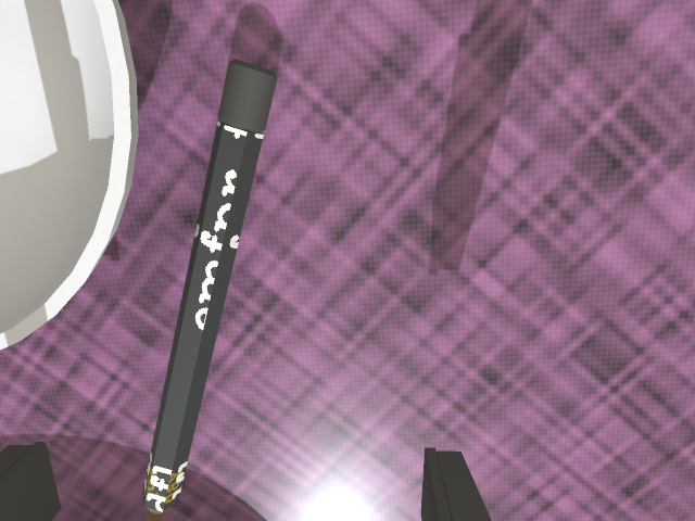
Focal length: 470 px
Q: Distance, the pencil at column 207, row 277 to point column 141, row 80? (Unit: inches) A rough figure will do. Format: JSON
A: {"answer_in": 2}
Q: Could you estimate how far the pencil at column 207, row 277 is from the camera? (Unit: inches) A rough figure will do. Format: JSON
A: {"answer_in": 4}
Q: How far does point column 465, row 101 lie from the point of view of this shot? (Unit: inches) A rough figure will do. Format: JSON
A: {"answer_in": 4}
Q: i need the depth for point column 14, row 294
(Unit: inches) A rough figure will do. Format: JSON
A: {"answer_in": 4}
Q: When you look at this picture and think about how far things are from the camera, which would you say is nearer, point column 337, row 385 or point column 141, row 80? Format: JSON
A: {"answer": "point column 141, row 80"}
Q: How far is point column 427, row 365 from me, looking through this camera? (Unit: inches) A rough figure will do. Format: JSON
A: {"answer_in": 5}
